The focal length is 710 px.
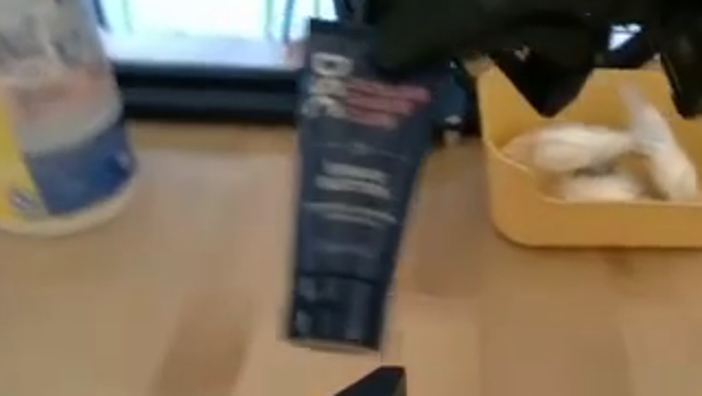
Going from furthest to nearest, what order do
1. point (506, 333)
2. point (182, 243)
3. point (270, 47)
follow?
point (270, 47)
point (182, 243)
point (506, 333)

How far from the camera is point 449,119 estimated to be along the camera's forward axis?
61.2 cm

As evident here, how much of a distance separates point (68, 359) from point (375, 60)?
312 mm

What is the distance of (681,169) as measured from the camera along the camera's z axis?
484 mm

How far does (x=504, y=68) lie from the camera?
0.32 metres

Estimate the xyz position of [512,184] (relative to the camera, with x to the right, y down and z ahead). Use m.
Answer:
(0.109, -0.009, 0.469)

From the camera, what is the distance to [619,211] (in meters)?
0.47

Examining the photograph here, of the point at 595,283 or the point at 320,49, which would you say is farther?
the point at 595,283

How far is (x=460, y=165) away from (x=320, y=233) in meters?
0.40

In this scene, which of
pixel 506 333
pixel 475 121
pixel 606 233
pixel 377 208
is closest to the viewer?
pixel 377 208

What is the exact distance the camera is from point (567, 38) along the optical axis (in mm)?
252

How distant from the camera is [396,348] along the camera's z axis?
436 mm

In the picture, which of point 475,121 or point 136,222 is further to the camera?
point 475,121

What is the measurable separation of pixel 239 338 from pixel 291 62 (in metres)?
0.33

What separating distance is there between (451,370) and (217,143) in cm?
31.0

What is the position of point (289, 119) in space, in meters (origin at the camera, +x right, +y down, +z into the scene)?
(-0.049, -0.066, 0.645)

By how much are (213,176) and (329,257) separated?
39.9 cm

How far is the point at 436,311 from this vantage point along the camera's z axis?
45.8cm

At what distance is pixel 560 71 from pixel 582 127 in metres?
0.23

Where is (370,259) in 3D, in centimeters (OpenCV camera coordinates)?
(0.6, 1.8, 21.0)

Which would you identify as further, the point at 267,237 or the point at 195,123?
the point at 195,123

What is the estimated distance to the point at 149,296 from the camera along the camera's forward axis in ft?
1.59

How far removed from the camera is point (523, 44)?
24.9 centimetres
